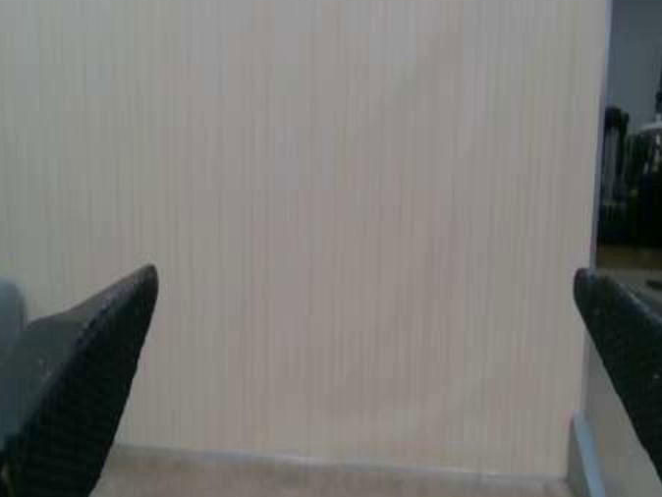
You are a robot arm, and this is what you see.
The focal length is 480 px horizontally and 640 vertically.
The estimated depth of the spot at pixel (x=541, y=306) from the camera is 94.6 cm.
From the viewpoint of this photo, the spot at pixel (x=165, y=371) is 103.1 cm away.
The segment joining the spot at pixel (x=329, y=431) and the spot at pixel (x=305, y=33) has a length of 61.3 cm.
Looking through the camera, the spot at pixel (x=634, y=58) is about 499.2 cm away.
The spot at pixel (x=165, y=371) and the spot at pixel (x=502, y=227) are 74.0 cm apart.
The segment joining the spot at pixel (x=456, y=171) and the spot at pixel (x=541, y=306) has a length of 26.5 cm.
